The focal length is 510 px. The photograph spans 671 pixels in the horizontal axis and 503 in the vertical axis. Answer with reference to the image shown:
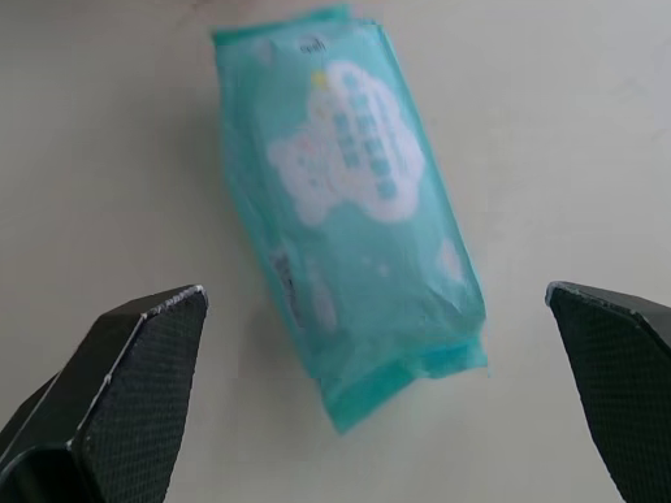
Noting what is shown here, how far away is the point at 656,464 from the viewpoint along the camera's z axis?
0.070 m

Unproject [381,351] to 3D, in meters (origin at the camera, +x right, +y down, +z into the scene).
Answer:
(0.010, 0.023, 0.115)

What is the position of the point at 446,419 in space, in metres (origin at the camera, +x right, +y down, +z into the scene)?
(0.027, 0.041, 0.123)

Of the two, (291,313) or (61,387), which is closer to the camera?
(61,387)

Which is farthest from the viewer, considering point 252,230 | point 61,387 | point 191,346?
point 252,230

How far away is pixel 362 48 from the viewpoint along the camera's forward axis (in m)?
0.129

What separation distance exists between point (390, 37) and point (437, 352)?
10.2 cm

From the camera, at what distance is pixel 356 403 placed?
0.118 metres

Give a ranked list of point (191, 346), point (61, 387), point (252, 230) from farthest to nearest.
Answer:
point (252, 230) > point (191, 346) > point (61, 387)

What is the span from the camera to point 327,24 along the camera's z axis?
131 mm

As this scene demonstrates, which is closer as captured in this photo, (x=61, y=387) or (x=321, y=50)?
(x=61, y=387)

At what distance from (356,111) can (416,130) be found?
17mm

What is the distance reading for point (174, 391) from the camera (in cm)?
8.0

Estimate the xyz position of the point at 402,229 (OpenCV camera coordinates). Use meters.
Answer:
(0.015, -0.005, 0.118)

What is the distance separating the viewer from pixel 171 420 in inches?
3.07

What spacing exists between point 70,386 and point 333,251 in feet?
0.218

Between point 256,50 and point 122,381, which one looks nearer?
point 122,381

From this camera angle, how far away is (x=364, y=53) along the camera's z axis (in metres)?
0.128

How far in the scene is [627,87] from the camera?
6.93 inches

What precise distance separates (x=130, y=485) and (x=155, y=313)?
0.96 inches

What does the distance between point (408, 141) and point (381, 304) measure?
0.042 m

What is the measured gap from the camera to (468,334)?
120mm
